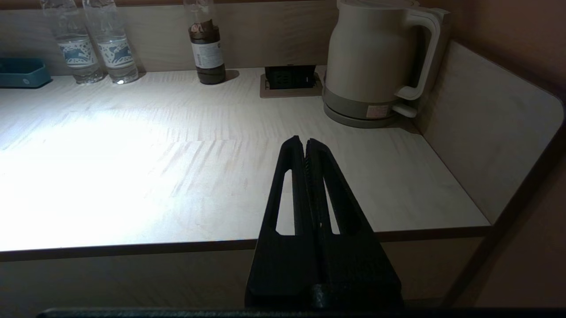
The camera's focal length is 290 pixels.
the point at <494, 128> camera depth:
32 centimeters
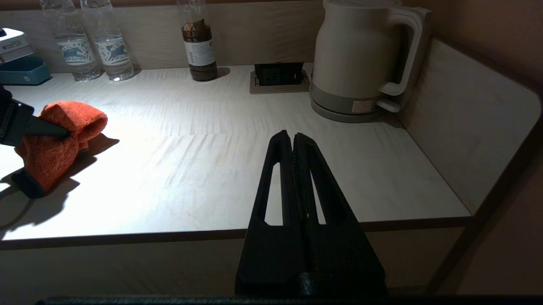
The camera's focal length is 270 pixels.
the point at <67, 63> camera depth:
65 centimeters
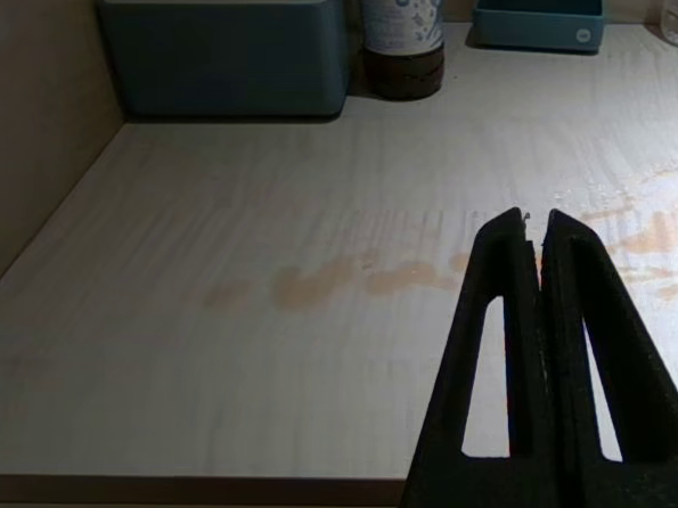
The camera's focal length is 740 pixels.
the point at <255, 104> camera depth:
56 centimeters
